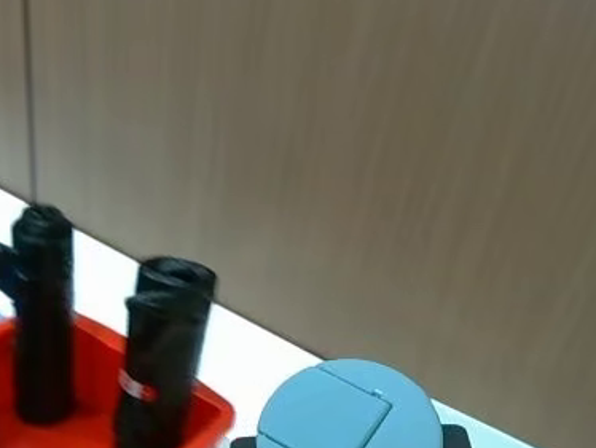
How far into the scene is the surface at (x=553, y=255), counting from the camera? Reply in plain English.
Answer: The surface at (x=553, y=255) sits 43.3 cm from the camera.
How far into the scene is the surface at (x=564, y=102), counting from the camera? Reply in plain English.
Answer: The surface at (x=564, y=102) sits 39.8 cm from the camera.
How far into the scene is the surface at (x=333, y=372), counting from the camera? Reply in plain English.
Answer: The surface at (x=333, y=372) sits 15.6 cm from the camera.
